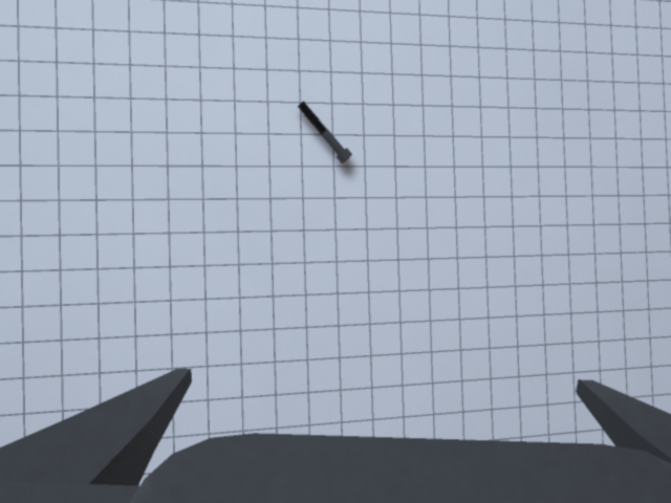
<question>How far above or below the gripper's pointing line is the bolt seen at <325, 133> in the wrist camera image?</question>
<answer>up by 0.061 m</answer>
<question>Of point <457, 256> and point <586, 8>, which do my fingertips lie closer to?</question>
<answer>point <457, 256></answer>
<question>For alignment with the bolt seen at <325, 133>, what lateral step should the arm take?</question>
<answer>left by 0.021 m</answer>
<question>Side of point <274, 71> with respect to the end effector: left or right?</question>
<answer>left</answer>
<question>How far should the fingers shift up or down, in the wrist frame, to be in line with point <274, 71>?</question>
<answer>up by 0.091 m</answer>
